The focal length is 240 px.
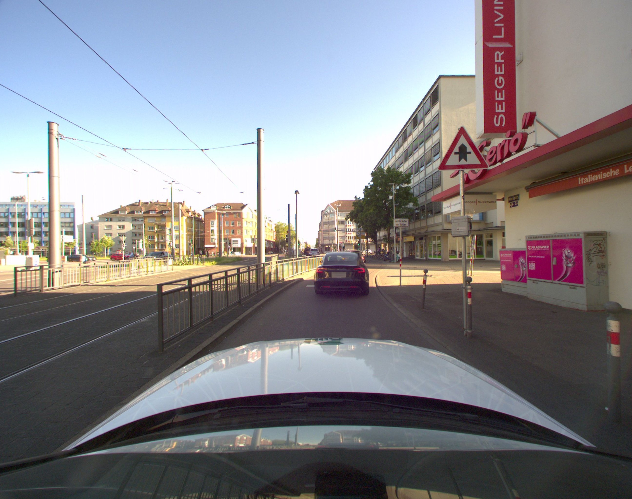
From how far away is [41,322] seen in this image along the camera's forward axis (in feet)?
15.9

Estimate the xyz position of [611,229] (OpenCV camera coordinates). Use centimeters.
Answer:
(625, -40, 509)

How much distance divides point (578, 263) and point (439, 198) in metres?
4.54

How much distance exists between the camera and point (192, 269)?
61.4 feet

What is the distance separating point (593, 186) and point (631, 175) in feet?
2.22

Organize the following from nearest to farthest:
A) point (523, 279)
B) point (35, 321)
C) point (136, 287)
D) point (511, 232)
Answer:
point (35, 321) < point (523, 279) < point (511, 232) < point (136, 287)

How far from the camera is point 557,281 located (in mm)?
5746

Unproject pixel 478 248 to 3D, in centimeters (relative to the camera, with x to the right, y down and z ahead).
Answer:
(1904, 1, 2855)

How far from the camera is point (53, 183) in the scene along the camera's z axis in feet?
30.3

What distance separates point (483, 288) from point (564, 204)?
3402 mm

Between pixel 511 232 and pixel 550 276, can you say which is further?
pixel 511 232

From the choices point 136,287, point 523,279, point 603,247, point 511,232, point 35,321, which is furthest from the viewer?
point 136,287

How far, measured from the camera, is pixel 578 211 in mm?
5704

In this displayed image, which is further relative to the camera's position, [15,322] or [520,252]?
[520,252]

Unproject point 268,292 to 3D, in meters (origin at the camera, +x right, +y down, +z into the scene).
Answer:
(-1.72, 1.44, 7.77)

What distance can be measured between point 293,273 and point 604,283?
396 inches

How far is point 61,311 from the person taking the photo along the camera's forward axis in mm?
5773

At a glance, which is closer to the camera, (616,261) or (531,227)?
(616,261)

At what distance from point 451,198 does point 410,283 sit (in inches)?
146

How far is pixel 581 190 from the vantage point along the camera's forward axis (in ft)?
18.5

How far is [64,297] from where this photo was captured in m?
7.67

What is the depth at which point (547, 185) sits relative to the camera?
606cm

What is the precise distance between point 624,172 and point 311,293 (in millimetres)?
7742
